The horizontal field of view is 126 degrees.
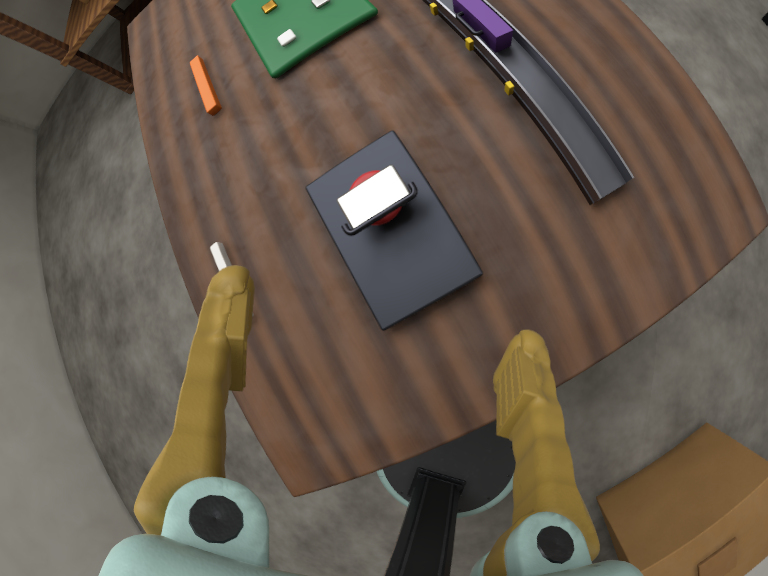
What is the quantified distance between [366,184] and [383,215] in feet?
0.109

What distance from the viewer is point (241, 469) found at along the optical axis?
1.232 meters

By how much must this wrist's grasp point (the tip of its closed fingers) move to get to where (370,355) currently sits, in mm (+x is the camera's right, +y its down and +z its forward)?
(-13, 52, 214)

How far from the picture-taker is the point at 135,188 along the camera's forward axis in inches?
54.44

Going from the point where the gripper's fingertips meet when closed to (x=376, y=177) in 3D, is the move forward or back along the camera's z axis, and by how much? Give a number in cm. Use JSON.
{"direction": "forward", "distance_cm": 16.0}

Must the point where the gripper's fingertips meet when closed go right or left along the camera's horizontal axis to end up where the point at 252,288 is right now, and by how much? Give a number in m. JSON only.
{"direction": "left", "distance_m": 0.047}

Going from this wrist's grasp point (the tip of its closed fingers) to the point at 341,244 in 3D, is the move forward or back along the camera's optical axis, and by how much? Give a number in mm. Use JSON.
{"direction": "forward", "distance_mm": 203}

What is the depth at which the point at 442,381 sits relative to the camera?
1.087ft

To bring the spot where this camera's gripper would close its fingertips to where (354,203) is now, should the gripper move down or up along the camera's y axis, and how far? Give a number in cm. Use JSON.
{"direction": "up", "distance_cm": 9.1}

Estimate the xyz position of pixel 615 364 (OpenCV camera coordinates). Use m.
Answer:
(0.725, 0.240, 0.911)

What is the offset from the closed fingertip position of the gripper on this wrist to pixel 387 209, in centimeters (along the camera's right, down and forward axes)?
(0.3, -8.3, 15.4)

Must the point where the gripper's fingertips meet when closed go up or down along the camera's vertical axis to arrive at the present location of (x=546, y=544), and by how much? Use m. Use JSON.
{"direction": "down", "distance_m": 0.034}

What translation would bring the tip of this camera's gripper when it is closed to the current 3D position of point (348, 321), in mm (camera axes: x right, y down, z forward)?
(-36, 17, 219)

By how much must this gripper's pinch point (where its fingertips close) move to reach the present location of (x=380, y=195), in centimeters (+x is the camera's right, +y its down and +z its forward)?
(-0.3, -9.6, 15.9)

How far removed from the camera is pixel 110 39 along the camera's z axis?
158.0 centimetres

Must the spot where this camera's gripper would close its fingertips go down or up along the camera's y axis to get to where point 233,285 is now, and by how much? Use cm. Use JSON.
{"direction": "up", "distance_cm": 1.7}

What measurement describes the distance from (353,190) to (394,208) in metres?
0.042

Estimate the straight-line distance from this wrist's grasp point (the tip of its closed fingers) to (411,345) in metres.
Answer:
0.209

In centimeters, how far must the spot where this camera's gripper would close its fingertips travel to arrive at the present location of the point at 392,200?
18.1

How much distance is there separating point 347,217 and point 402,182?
0.186ft
